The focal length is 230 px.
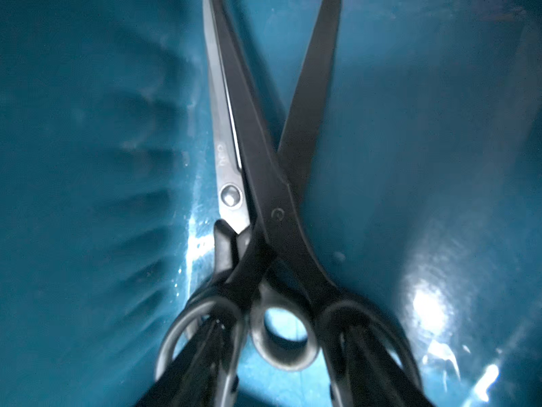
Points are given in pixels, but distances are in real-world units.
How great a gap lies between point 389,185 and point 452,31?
44 mm

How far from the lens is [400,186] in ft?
0.246

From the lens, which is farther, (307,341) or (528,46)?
(307,341)

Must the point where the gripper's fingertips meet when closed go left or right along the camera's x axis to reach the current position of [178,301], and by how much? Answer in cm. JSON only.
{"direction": "left", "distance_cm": 4.7}

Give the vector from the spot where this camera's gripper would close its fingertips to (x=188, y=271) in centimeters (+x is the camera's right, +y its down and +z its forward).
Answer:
(-4.1, -1.9, 1.4)

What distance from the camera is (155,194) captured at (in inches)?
3.37

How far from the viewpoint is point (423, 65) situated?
0.067 m

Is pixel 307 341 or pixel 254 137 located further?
pixel 307 341

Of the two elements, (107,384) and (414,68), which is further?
(107,384)

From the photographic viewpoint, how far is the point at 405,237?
3.09 inches

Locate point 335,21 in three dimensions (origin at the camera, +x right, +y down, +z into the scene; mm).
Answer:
(20, -53, 70)

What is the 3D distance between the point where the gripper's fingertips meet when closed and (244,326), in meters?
0.015

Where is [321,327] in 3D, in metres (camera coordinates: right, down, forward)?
(0.019, 0.042, 0.084)

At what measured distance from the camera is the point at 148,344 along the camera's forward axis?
0.342 feet

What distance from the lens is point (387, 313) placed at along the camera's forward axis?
3.44 inches

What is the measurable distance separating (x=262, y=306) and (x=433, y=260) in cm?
6.4

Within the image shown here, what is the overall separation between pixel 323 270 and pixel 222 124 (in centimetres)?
6.3

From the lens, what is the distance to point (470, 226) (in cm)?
7.4

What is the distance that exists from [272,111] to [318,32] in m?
0.026

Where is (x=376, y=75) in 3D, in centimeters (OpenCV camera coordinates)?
(3.4, -3.8, 7.1)

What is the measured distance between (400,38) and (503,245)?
0.229 ft

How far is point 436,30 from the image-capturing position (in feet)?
0.212

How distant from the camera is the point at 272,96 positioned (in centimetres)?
7.9

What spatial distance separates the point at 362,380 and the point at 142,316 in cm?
8.7

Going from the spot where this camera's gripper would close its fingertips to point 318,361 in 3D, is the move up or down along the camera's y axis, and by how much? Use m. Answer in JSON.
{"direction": "down", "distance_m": 0.018}
